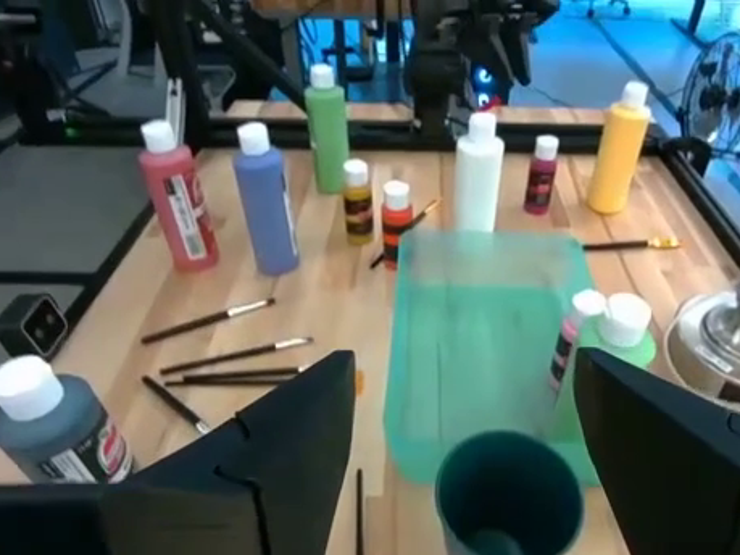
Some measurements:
> Which direction in the picture, left or right, would the pink paint bottle located at column 589, row 300 travel if it were pushed directly away from the gripper?
Right
> Annotating this image, I draw a line starting at the purple bottle located at column 260, row 158 and ending at the gripper. Does it head right or left?
Right
> If the purple bottle located at column 260, row 158 were turned to face toward the pink paint bottle located at column 589, row 300, which way would it face in the image, right or left?
Right
> If the picture were mirrored top-to-bottom, would the pink paint bottle located at column 589, row 300 then sit nearer the top edge than the purple bottle located at column 260, row 158?
Yes
